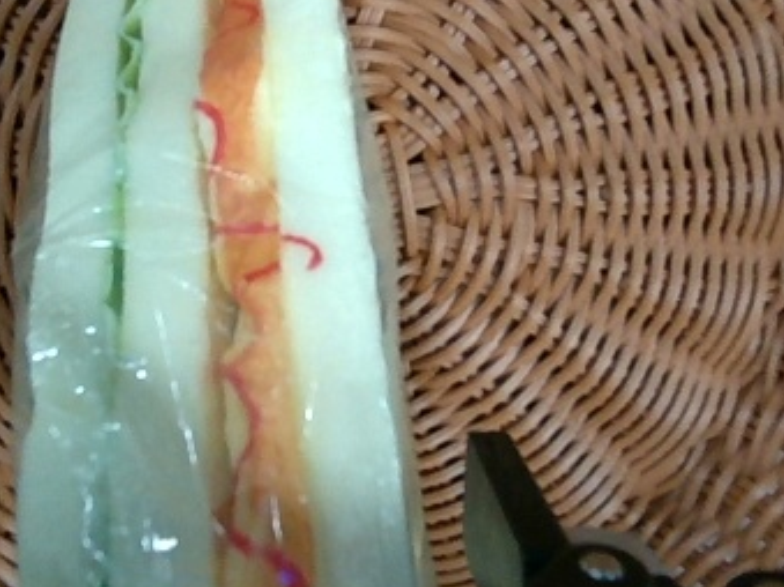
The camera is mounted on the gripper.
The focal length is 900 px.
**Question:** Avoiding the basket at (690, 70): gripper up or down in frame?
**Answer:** down

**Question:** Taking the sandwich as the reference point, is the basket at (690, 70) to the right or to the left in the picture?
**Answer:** right

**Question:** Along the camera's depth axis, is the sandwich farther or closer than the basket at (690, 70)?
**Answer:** closer

